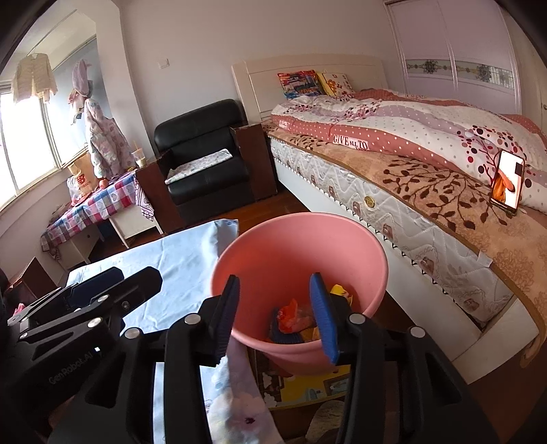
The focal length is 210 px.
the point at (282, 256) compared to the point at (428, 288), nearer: the point at (282, 256)
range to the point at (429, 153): 38.2 cm
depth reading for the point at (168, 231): 143.1 cm
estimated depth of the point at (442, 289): 36.3 cm
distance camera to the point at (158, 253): 40.0 cm
